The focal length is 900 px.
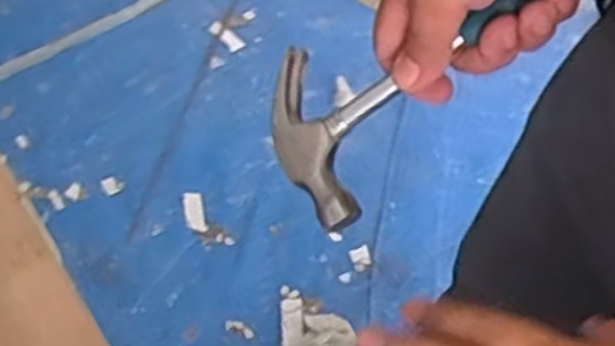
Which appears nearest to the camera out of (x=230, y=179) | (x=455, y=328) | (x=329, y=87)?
(x=455, y=328)

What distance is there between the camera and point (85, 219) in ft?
4.040

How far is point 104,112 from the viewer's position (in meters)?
1.347

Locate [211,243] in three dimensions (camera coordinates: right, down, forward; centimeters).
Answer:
(-13.2, 9.7, 123.3)

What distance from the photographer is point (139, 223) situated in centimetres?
123.8

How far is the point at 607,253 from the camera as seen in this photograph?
19.75 inches

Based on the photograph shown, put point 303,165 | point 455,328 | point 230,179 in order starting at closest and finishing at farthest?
point 455,328
point 303,165
point 230,179

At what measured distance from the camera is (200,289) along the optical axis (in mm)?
1190

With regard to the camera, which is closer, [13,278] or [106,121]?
[13,278]

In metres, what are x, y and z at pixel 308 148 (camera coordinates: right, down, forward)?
(0.000, -0.014, 0.500)

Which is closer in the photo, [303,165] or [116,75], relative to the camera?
[303,165]

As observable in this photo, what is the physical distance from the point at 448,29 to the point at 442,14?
1.1 cm

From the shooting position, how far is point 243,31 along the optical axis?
1485 mm

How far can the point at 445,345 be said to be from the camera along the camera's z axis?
43.2cm

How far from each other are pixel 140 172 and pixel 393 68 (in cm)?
86.1

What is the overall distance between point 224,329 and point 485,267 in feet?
1.723

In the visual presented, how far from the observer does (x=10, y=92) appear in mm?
1337

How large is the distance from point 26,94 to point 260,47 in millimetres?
387

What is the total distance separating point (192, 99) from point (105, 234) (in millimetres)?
278

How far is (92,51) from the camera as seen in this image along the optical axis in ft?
4.653

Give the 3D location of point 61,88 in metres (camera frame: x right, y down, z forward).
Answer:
(-0.382, -0.131, 1.360)

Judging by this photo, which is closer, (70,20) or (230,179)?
(230,179)

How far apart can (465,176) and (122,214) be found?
49.4 centimetres
